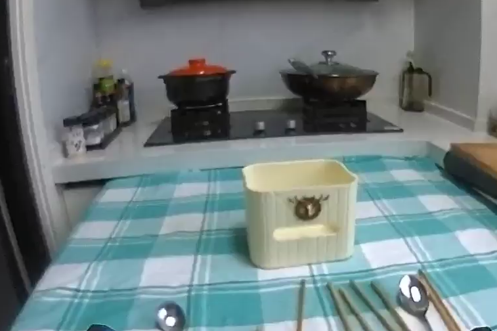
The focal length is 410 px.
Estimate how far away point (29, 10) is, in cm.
73.2
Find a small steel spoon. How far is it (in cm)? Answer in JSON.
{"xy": [169, 314], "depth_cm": 46.1}
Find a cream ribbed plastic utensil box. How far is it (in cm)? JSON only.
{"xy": [297, 204], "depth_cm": 55.2}
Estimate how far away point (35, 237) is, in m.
0.915
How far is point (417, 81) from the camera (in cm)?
140.0
